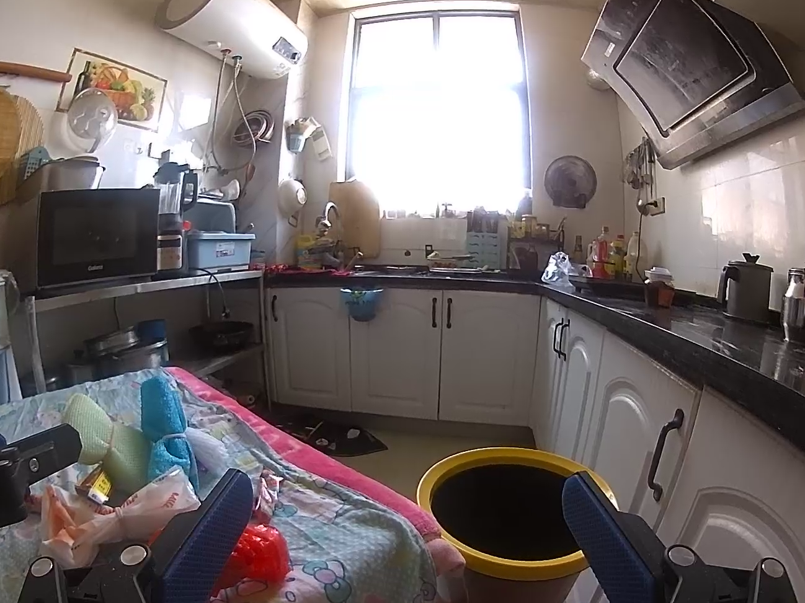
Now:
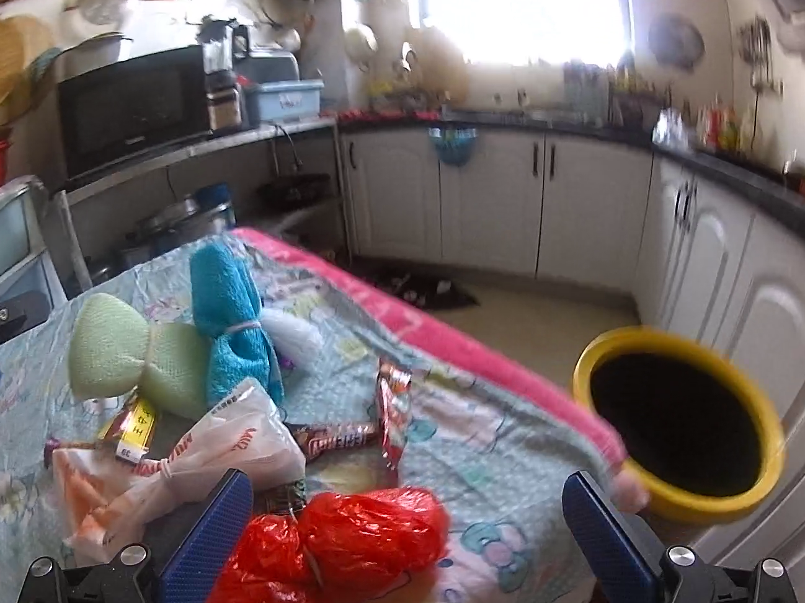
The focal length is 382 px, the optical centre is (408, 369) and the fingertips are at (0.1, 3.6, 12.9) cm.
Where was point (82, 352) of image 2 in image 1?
[70, 429]
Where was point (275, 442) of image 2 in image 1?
[190, 502]
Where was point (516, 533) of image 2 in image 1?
[339, 566]
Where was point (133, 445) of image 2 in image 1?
[99, 493]
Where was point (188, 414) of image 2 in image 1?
[130, 489]
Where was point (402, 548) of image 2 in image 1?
[252, 550]
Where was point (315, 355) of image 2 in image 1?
[221, 463]
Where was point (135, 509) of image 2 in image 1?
[96, 532]
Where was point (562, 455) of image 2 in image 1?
[381, 525]
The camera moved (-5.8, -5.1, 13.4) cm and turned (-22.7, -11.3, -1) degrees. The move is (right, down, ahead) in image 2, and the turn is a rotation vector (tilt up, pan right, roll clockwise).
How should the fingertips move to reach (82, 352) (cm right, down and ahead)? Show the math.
Match in image 1: (70, 429)
Lens distortion: too large to triangulate
Estimated depth ≈ 18.2 cm
Right of the camera ≈ -21.4 cm
Down from the camera ≈ -1.1 cm
Offset = (right, down, depth) - fingertips = (-21.4, -1.1, 18.2) - (0.1, 3.6, 12.9) = (-21.5, -4.7, 5.3) cm
Would closing now pinch that exact spot? no
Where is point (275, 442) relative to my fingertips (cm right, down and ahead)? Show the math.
Match in image 1: (190, 502)
Lens distortion: too large to triangulate
Estimated depth ≈ 20.0 cm
Right of the camera ≈ -7.4 cm
Down from the camera ≈ 4.1 cm
Offset = (right, down, depth) - fingertips = (-7.4, 4.1, 20.0) - (0.1, 3.6, 12.9) = (-7.5, 0.5, 7.1) cm
Would closing now pinch that exact spot? no
